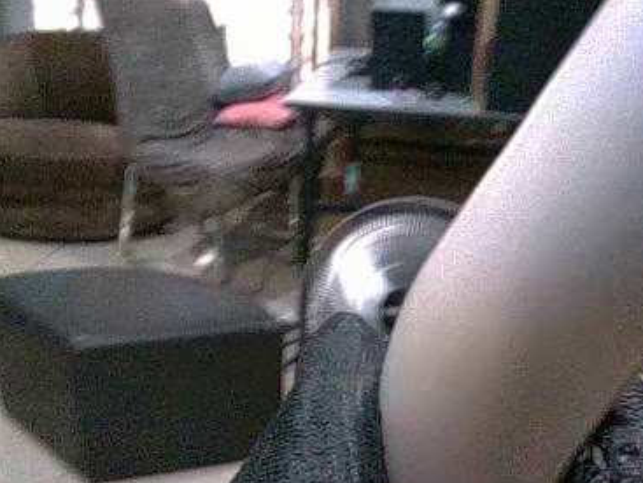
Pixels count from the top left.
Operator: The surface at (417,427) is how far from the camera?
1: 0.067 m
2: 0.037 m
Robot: 1: 0.067 m
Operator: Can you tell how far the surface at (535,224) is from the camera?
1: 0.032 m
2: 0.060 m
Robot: 2: 0.060 m
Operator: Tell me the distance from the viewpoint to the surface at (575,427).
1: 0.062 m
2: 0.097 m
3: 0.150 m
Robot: 1: 0.062 m
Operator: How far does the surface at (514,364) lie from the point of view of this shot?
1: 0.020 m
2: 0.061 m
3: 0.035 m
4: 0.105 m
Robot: 2: 0.061 m
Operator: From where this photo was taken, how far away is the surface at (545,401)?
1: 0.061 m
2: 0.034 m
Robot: 1: 0.061 m
